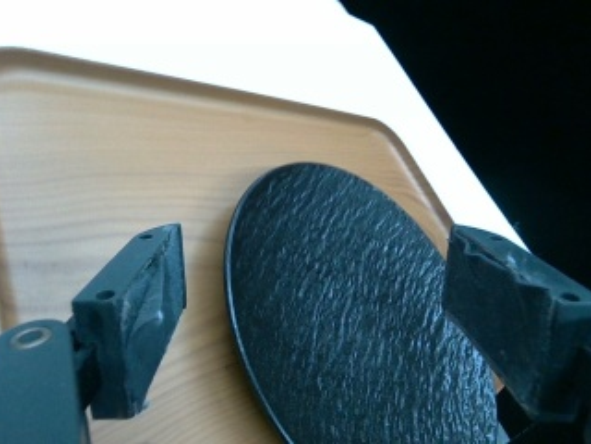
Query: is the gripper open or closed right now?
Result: it's open
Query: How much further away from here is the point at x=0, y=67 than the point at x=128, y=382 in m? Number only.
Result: 0.121
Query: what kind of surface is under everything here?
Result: there's a light wood-grain tray with a raised rim, resting on a bright white surface.
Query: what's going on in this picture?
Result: a robot gripper with dark jaws is held over a black, textured, rounded plate that sits on a light wooden tray.
